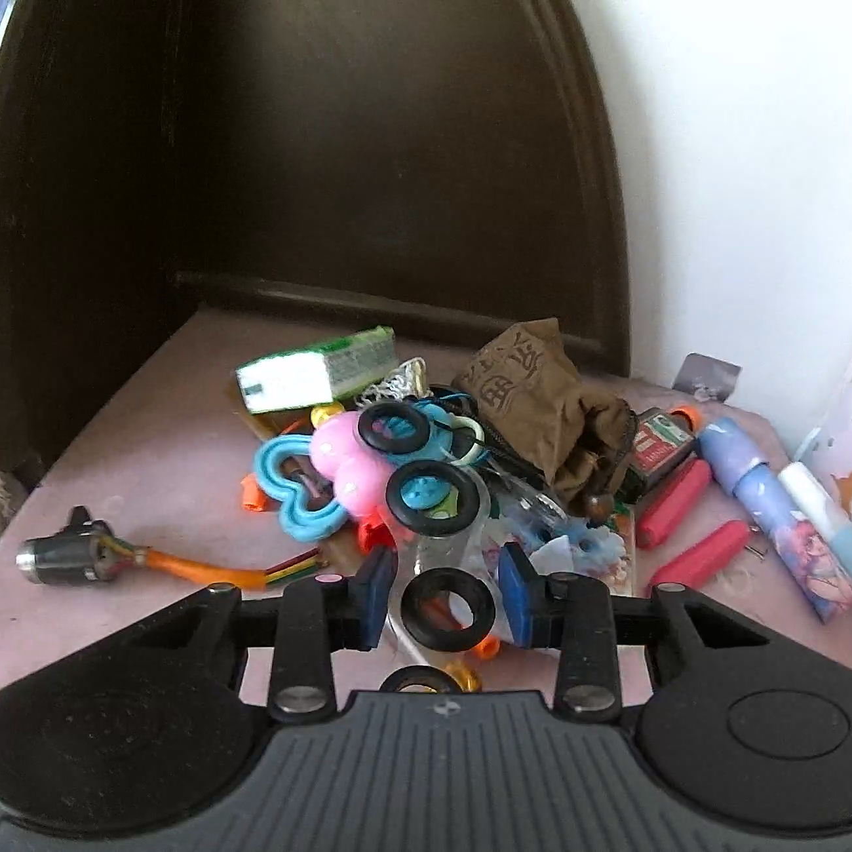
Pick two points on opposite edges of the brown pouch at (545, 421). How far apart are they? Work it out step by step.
Physical span ≈ 4.0 cm
Edges: (514, 448), (588, 385)
Span in the image = √((588 - 514)² + (448 - 385)²) = 97 px
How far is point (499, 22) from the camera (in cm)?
19.4
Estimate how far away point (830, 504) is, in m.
0.234
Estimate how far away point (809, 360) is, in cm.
33.1
